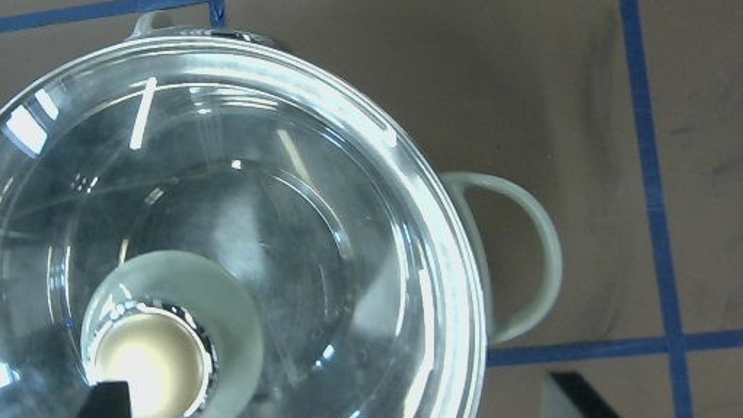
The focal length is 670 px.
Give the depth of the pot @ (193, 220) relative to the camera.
35.3 cm

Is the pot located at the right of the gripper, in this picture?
Nope

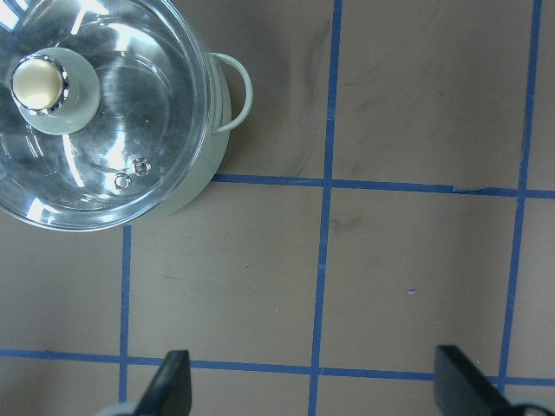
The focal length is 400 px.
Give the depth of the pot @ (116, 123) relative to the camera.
36.8 cm

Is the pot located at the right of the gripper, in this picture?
Nope

